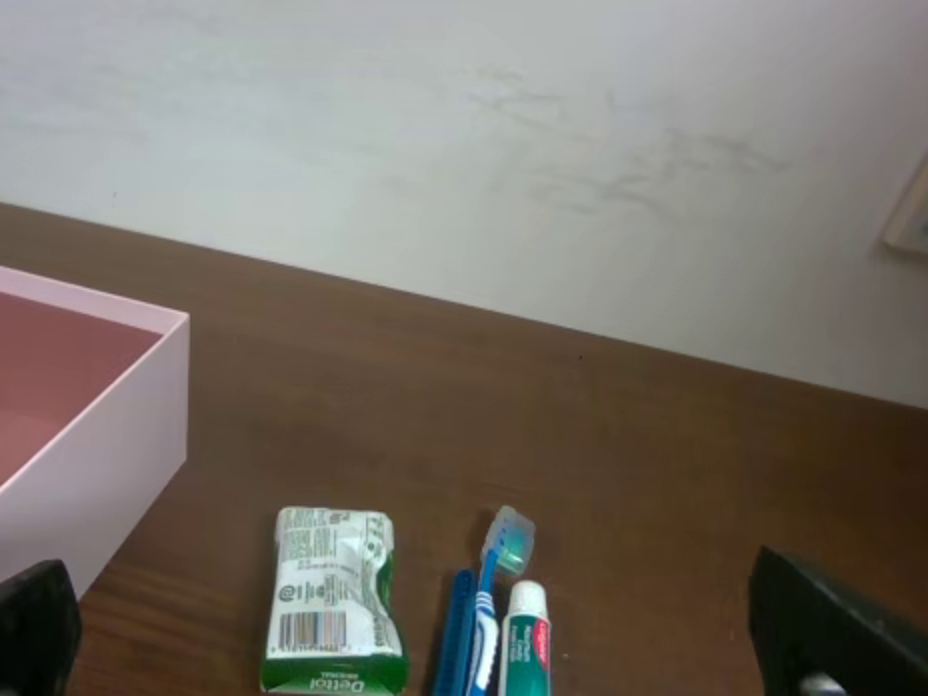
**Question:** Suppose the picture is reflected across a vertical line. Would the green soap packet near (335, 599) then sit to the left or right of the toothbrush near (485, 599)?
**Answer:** right

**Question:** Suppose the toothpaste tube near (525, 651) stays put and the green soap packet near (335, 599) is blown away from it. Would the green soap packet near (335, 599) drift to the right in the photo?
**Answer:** no

